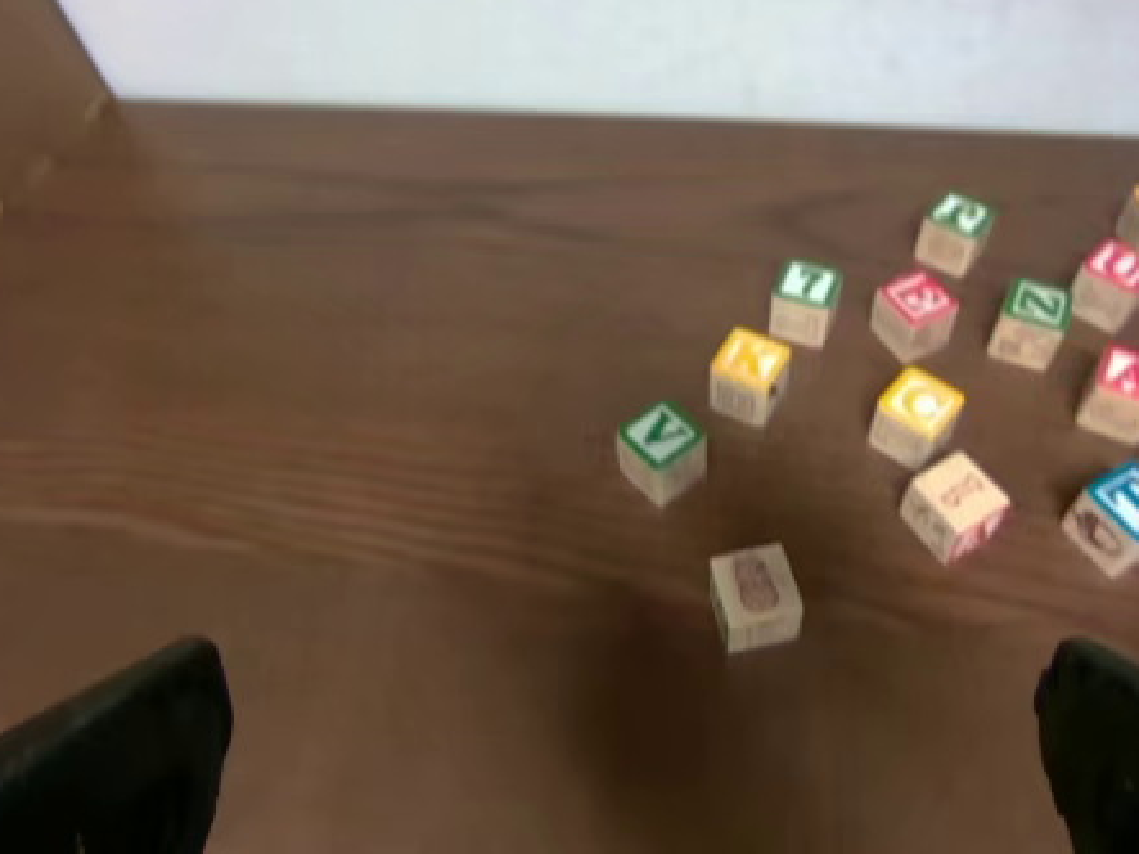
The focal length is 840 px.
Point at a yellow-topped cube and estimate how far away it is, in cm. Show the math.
Pixel: (754, 356)
Edge pixels: (733, 418), (763, 338)
Apparent span = √((763 − 733)² + (418 − 338)²) = 85 px
True span ≈ 4.1 cm
Depth = focal length × true span ÷ apparent span = 840 × 4.1 ÷ 85 = 40.5 cm
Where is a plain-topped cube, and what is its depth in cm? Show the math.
Pixel: (754, 585)
Edge pixels: (745, 552), (766, 645)
Apparent span = √((766 − 745)² + (645 − 552)²) = 95 px
True span ≈ 3.8 cm
Depth = focal length × true span ÷ apparent span = 840 × 3.8 ÷ 95 = 33.6 cm
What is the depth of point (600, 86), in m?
0.575
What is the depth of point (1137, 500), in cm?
34.0
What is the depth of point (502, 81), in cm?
58.6
